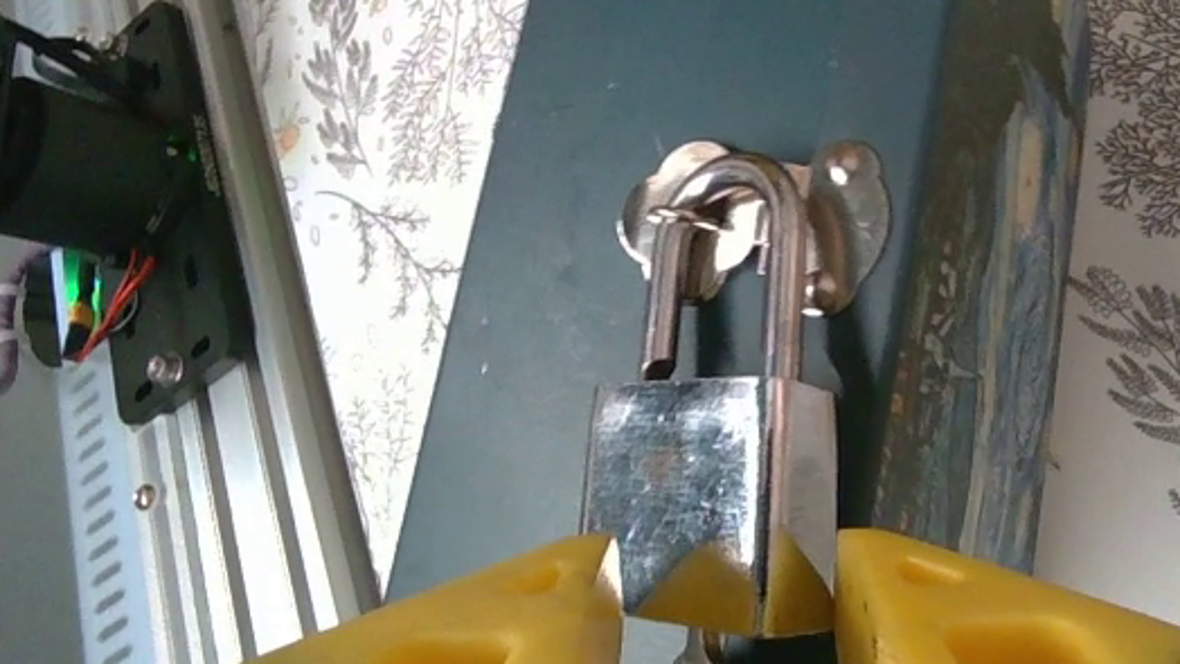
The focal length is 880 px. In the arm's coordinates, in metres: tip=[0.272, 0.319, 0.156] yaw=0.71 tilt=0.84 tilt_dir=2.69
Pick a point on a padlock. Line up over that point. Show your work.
Padlock: pixel (712, 469)
Where the gripper would land: (727, 572)
Offset right in the picture ≈ -0.001 m
Offset up in the picture ≈ 0.011 m
Picture right, in the arm's axes = (cos(yaw), sin(yaw)) = (cos(0.71), sin(0.71)) = (0.758, 0.652)
Picture up, in the arm's axes = (-sin(yaw), cos(yaw)) = (-0.652, 0.758)
Move = offset right * picture right + offset up * picture up = -0.001 * (0.758, 0.652) + 0.011 * (-0.652, 0.758) = (-0.008, 0.008) m
Target = tip + move = (0.272, 0.319) + (-0.008, 0.008) = (0.264, 0.327) m
Distance to move = sqrt((-0.008)^2 + 0.008^2) = 0.011 m
Already lined up (within 0.02 m)? 0.011 < 0.02, so yes
